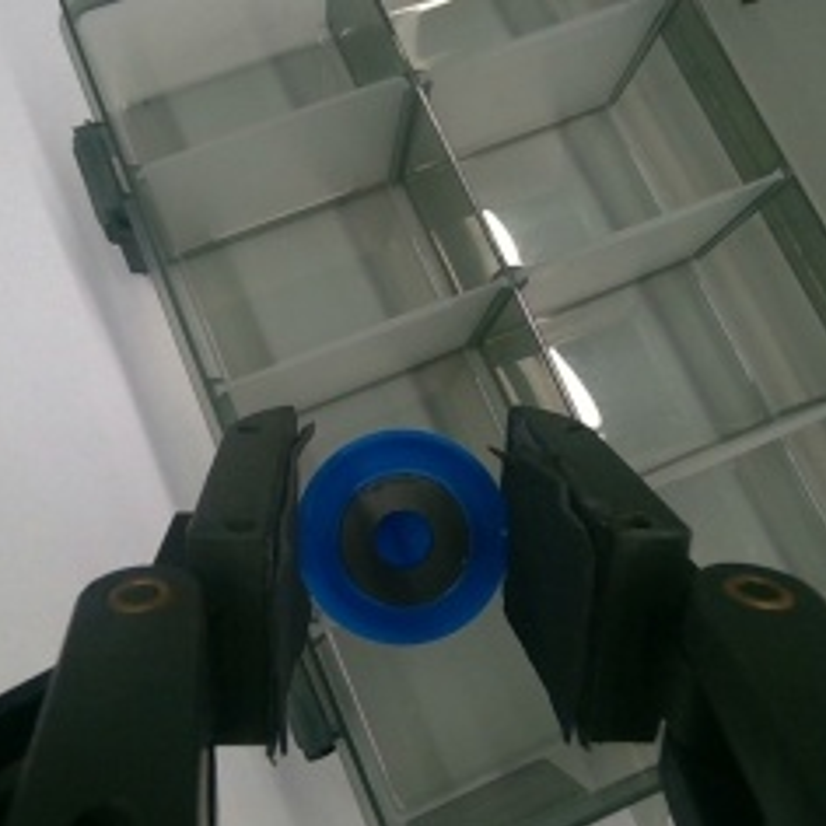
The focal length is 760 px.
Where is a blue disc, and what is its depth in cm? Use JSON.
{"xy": [400, 505], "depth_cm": 8.6}
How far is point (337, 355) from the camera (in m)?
0.151
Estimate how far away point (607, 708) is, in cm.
7.2
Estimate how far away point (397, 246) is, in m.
0.196
